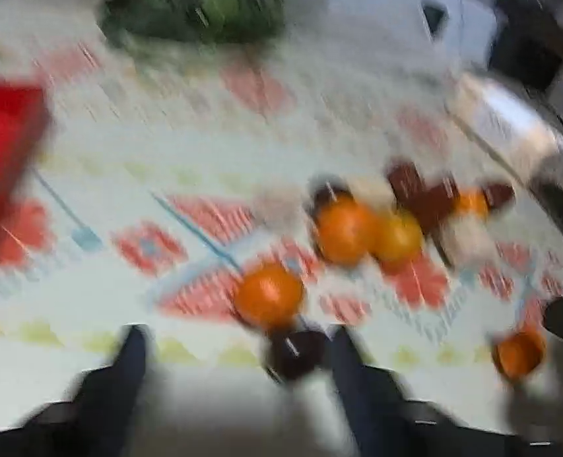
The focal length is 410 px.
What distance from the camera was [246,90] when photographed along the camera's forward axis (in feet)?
1.155

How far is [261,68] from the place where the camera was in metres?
0.392

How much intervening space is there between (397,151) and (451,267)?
130 mm

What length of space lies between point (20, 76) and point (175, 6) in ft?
0.507

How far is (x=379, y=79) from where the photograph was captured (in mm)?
468

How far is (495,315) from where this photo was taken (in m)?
0.243

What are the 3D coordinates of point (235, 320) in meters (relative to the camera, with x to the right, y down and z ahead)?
(-0.022, 0.044, 0.190)

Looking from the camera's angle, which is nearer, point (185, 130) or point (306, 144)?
point (185, 130)

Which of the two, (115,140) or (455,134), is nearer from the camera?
(115,140)

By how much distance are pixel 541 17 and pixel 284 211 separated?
1.621 metres

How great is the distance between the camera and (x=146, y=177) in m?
0.239

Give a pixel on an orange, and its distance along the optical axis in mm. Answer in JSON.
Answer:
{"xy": [270, 294], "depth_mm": 169}

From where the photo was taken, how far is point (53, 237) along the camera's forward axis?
19.0 cm

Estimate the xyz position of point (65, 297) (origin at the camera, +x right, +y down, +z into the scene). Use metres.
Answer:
(-0.101, 0.033, 0.169)

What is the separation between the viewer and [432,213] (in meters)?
0.251

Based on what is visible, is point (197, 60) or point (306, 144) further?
point (197, 60)

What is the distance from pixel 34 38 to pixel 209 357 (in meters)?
0.383

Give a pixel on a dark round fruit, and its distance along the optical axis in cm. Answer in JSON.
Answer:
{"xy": [297, 353], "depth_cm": 15.9}

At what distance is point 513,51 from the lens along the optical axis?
4.265 feet
